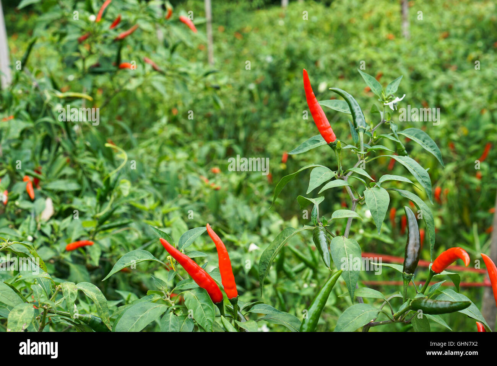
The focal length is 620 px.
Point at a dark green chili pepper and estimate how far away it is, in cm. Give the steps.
Position in the image: (411, 250)
Edge pixels: (404, 301), (412, 211)
Apparent size = √((412 − 404)² + (301 − 211)²) = 90 px
Real size ≈ 7.3 cm
Depth = focal length × real size / apparent size = 620 × 7.3 / 90 = 50.3 cm
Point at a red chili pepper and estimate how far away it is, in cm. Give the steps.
Position in the image: (318, 111)
Edge pixels: (304, 69), (330, 141)
Apparent size = √((330 − 304)² + (141 − 69)²) = 77 px
Real size ≈ 6.7 cm
Depth = focal length × real size / apparent size = 620 × 6.7 / 77 = 53.9 cm
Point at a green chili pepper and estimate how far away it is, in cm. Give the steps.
Position in the image: (318, 304)
Edge pixels: (304, 331), (340, 270)
Apparent size = √((340 − 304)² + (331 − 270)²) = 71 px
Real size ≈ 5.4 cm
Depth = focal length × real size / apparent size = 620 × 5.4 / 71 = 47.2 cm
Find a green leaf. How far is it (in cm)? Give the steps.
Position in the image: (273, 253)
Edge pixels: (260, 295), (289, 227)
Apparent size = √((289 − 260)² + (295 − 227)²) = 74 px
Real size ≈ 6.0 cm
Depth = focal length × real size / apparent size = 620 × 6.0 / 74 = 50.3 cm
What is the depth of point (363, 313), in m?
0.478
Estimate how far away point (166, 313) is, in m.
0.485
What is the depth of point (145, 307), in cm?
47.7
